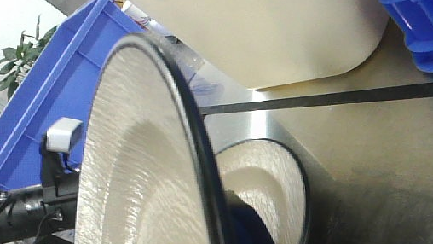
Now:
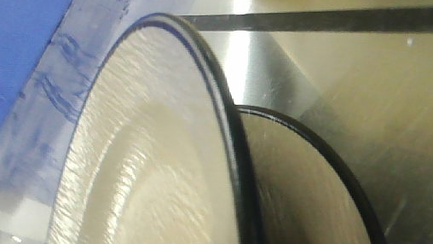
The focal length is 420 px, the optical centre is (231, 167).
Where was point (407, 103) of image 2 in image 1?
[328, 136]
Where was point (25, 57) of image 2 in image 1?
hidden
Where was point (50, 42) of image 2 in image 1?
hidden
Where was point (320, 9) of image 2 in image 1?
[292, 97]
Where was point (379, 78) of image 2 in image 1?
[317, 126]
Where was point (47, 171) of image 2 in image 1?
hidden
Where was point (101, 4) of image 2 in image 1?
hidden
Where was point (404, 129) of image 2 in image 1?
[326, 147]
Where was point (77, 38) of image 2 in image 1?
hidden
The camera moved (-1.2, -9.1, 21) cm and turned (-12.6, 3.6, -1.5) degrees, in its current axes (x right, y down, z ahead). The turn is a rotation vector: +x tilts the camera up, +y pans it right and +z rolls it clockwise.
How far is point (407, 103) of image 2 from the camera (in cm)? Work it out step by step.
Same point in image 1: (328, 136)
Lens distortion: small
With the camera's turn undone = (328, 136) rotated by (12.6, -3.6, 1.5) degrees = (306, 43)
Disparity in x = 306 − 407 = -101 px
Pixels from centre = 306 − 231 = 75 px
Depth = (focal length × move right − pixels from centre × move ahead) / disparity = (420 × (-1.2) − 75 × 21) / (-101) = (-504 − 1575) / (-101) = -2079 / (-101) = 20.6 cm
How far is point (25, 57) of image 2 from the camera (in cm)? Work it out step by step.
Same point in image 1: hidden, so can't triangulate
Depth ≈ 59.5 cm
